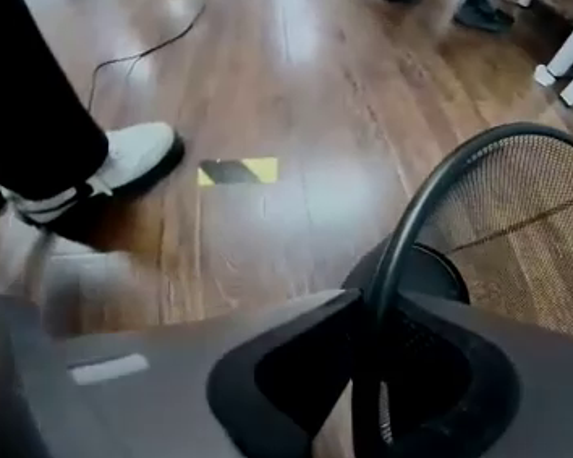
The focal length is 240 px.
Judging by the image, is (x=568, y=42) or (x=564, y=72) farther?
(x=564, y=72)

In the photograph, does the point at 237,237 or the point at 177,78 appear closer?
the point at 237,237

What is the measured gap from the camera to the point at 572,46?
27.1cm

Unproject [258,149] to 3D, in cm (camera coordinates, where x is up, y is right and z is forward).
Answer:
(15.0, -6.0, 47.7)

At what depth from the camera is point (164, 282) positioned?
43.5cm

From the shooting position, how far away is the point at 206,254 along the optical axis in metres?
0.434

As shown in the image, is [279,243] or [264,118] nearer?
[279,243]

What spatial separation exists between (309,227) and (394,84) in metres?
0.398

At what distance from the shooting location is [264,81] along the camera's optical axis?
53.4 centimetres

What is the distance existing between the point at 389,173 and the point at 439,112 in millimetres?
220

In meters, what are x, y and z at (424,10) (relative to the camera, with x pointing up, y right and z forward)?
(0.792, 0.440, 0.568)

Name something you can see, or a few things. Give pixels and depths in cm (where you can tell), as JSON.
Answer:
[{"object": "glossy wooden floor", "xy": [264, 72], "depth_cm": 54.5}, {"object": "black round wire-mesh wastebasket", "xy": [572, 232]}]

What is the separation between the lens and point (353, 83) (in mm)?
493

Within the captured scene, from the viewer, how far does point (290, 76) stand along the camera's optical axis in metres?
0.527

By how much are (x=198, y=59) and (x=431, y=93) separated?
2.077 ft

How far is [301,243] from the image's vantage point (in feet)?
1.343

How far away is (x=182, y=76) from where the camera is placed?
589 millimetres

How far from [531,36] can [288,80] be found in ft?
3.569
